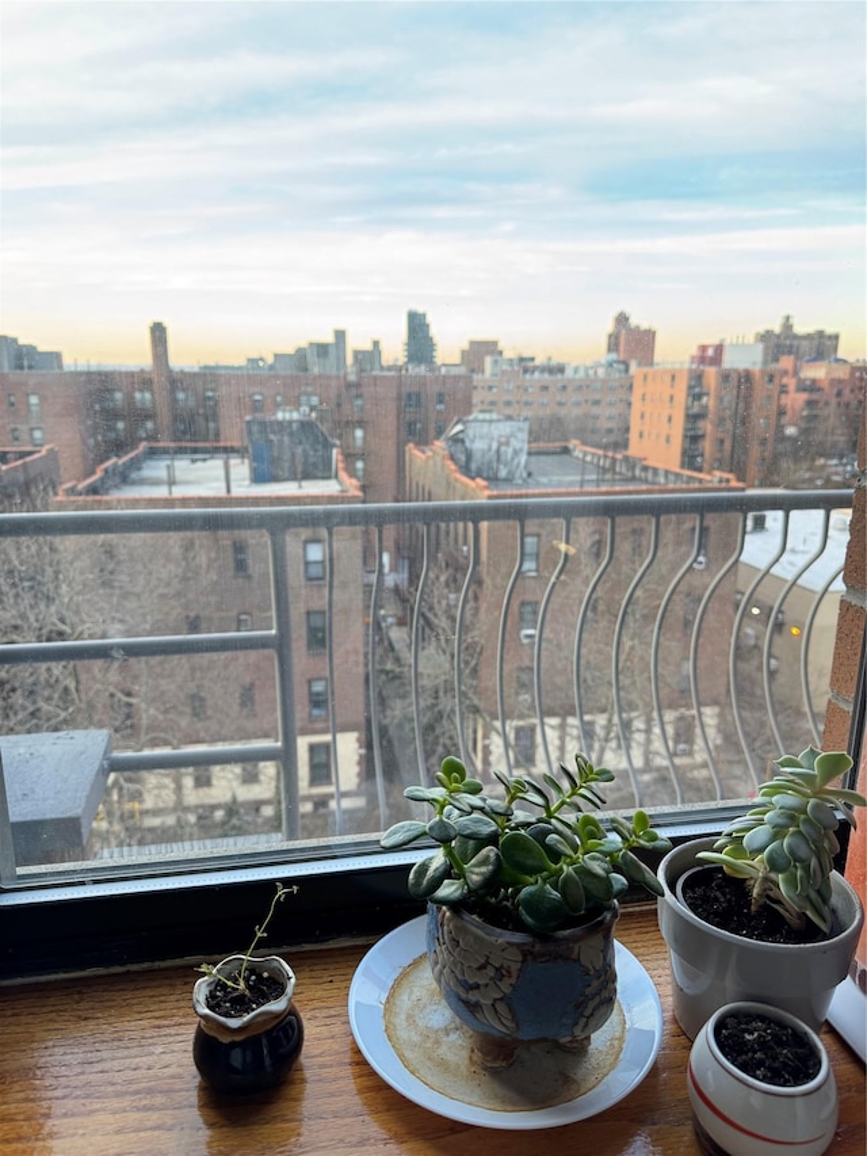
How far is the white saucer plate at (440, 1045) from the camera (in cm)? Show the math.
Edge pixels: (347, 1006), (662, 1044)
Physical size ≈ 32.3 cm
Size in the image = √((662 − 347)² + (1044 − 1006)²) = 317 px
Focal length ≈ 730 px
Depth = focal length × physical size / size in the image = 730 × 32.3 / 317 = 74.4 cm
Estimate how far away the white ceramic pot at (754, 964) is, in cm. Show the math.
Edge pixels: (658, 924), (862, 924)
Physical size ≈ 18.8 cm
Size in the image = 862 − 658 = 204 px
Depth = focal length × physical size / size in the image = 730 × 18.8 / 204 = 67.3 cm
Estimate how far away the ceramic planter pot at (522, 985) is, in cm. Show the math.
Edge pixels: (432, 975), (617, 975)
Physical size ≈ 15.7 cm
Size in the image = 617 − 432 = 185 px
Depth = focal length × physical size / size in the image = 730 × 15.7 / 185 = 62.0 cm
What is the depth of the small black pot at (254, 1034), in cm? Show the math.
Edge pixels: (240, 954), (240, 1096)
Physical size ≈ 13.0 cm
Size in the image = 1096 − 954 = 142 px
Depth = focal length × physical size / size in the image = 730 × 13.0 / 142 = 66.8 cm
